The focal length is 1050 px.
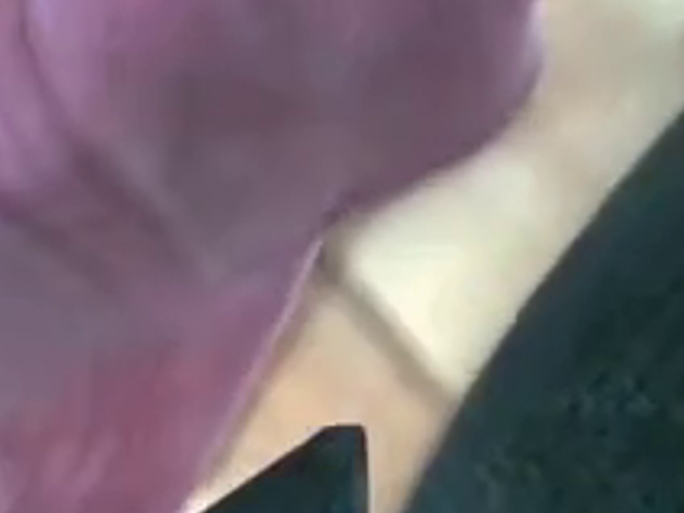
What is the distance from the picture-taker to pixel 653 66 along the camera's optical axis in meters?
0.134

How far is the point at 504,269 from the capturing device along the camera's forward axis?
14.5 cm

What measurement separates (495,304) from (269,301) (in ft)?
0.103

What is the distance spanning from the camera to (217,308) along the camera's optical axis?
144mm

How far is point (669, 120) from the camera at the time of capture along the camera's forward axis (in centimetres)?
13.4

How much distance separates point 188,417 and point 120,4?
73 millimetres

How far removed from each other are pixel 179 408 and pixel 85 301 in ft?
0.089

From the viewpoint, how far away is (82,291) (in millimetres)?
134

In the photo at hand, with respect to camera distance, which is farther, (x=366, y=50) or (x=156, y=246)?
(x=156, y=246)

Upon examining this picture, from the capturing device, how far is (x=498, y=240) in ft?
0.475

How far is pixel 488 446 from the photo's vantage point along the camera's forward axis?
12.9 cm

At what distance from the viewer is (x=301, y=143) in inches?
4.54

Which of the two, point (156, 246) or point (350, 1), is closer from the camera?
point (350, 1)

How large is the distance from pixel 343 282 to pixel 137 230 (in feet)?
0.128

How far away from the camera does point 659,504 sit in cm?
11.8

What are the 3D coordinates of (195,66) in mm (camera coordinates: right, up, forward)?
(-14, 18, 104)

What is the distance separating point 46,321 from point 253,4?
5.8 cm

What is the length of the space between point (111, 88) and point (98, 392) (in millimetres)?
57

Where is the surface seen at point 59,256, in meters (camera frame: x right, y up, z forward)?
(-0.032, 0.000, 0.128)

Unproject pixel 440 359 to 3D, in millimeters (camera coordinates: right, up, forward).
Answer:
(15, -15, 150)
